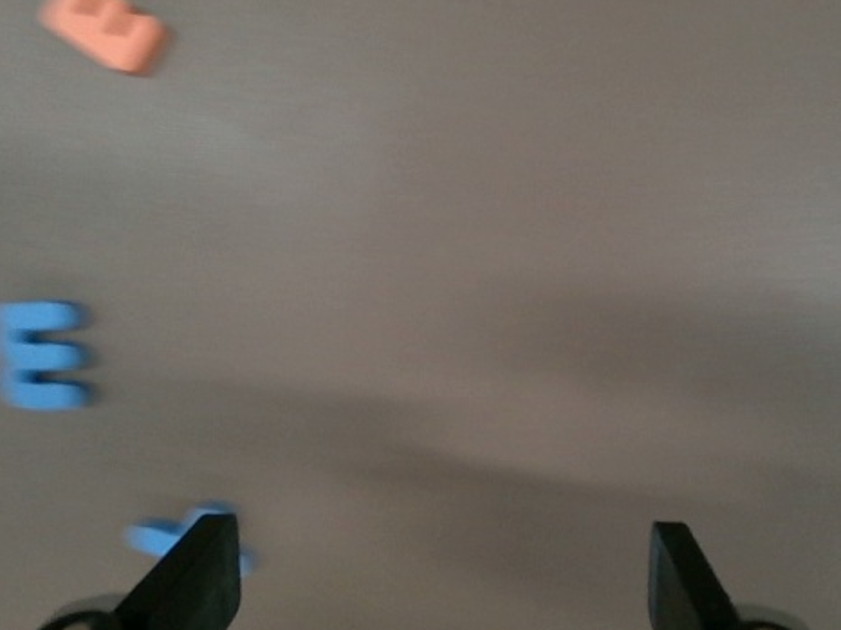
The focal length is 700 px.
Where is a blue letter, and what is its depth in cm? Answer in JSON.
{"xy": [27, 358], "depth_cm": 23.4}
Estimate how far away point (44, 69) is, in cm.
23.3
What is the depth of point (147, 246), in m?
0.239
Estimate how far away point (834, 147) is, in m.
0.237
